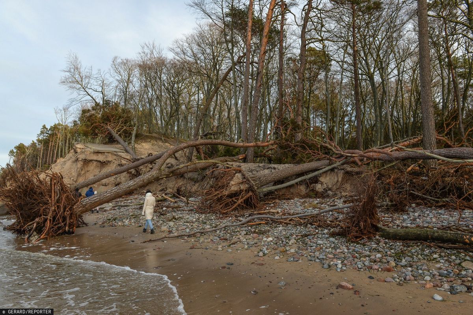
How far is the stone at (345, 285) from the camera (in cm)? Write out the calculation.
Opposite edges: (338, 284), (353, 288)
Real span ≈ 21.9 cm
Span in pixels = sqrt((353 - 338)^2 + (288 - 284)^2) = 16 px
Focal length ≈ 280 px
Distance = focal length * real span / span in pixels = 280 * 21.9 / 16 = 383.2 cm
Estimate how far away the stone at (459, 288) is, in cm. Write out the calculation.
Opposite edges: (451, 288), (467, 288)
Real span ≈ 20.7 cm
Span in pixels = 467 - 451 = 16 px
Distance = focal length * real span / span in pixels = 280 * 20.7 / 16 = 362.2 cm
